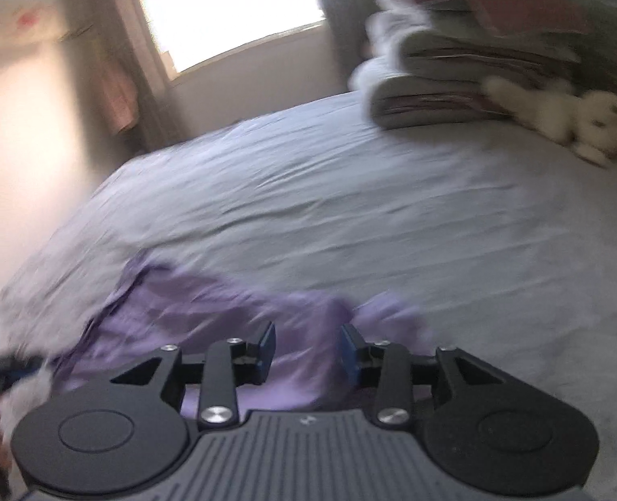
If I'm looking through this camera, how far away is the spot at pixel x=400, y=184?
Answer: The depth is 0.403 m.
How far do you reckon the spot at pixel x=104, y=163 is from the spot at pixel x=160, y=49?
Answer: About 1.047 m.
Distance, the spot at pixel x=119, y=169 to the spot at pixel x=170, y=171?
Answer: roughly 0.774 m
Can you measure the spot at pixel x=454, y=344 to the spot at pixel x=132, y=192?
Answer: Close to 1.043 m.
